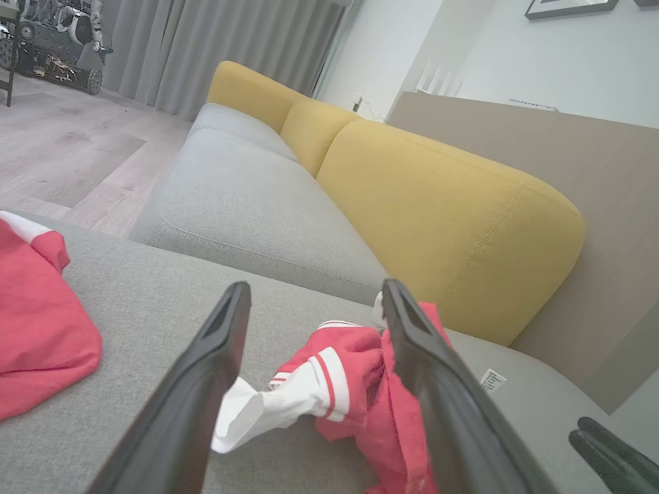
the spot at (158, 120) depth value - 276 cm.
depth reading for the spot at (169, 98) - 324 cm.
nearer item, the spot at (464, 413) vs the spot at (130, 111) - The spot at (464, 413).
the spot at (92, 466) range from camera - 17 cm.
